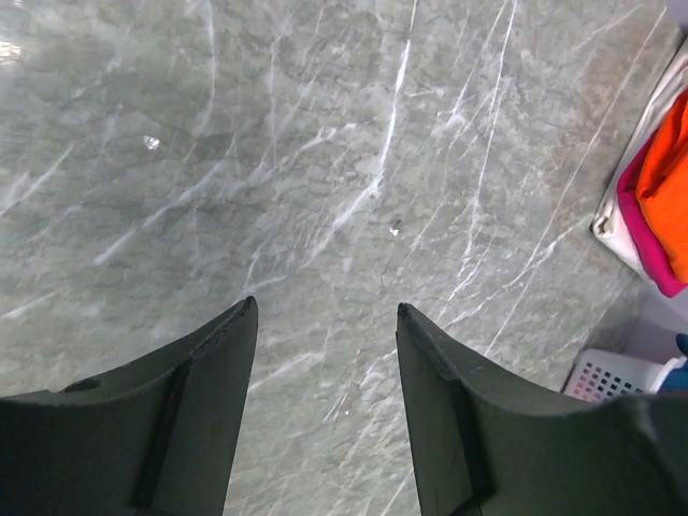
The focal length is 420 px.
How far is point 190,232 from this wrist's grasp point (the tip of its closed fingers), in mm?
119

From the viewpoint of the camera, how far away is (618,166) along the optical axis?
48.3 centimetres

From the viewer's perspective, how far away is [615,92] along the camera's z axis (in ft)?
1.413

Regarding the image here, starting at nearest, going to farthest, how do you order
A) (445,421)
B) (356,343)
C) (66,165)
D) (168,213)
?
(445,421)
(66,165)
(168,213)
(356,343)

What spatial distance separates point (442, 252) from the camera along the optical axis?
1.172 ft

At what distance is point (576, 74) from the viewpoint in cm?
38.4

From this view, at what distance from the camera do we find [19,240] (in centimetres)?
18.9

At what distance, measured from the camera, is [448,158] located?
32.5 centimetres

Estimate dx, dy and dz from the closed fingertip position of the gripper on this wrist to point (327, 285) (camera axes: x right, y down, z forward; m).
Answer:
(-0.005, 0.000, 0.149)

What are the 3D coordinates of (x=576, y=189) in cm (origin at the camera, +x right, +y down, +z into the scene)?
(25.2, -7.6, 44.9)

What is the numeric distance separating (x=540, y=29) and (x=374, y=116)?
0.586ft

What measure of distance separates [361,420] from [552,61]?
0.352 metres

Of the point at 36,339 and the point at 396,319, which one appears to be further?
the point at 396,319

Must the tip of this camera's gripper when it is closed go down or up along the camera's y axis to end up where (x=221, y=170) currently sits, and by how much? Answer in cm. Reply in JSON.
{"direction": "up", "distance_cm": 6.7}

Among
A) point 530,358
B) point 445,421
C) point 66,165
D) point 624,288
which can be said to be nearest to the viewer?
point 445,421

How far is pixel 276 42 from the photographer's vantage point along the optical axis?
0.738ft

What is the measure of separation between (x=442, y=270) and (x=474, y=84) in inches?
5.92

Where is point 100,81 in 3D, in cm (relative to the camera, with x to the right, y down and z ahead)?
(-10.9, -8.1, 18.7)

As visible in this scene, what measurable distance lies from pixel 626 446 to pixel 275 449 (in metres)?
0.323

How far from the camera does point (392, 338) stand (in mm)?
356

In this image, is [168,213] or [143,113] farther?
[168,213]

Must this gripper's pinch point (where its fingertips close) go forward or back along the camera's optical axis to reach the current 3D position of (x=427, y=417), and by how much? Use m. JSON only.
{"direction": "back", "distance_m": 0.052}

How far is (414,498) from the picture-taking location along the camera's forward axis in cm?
46.5

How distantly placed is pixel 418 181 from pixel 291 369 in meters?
0.168

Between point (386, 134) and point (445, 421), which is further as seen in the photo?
point (386, 134)

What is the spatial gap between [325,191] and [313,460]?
225mm

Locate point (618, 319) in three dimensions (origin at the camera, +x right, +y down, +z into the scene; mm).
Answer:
(425, 91, 642)
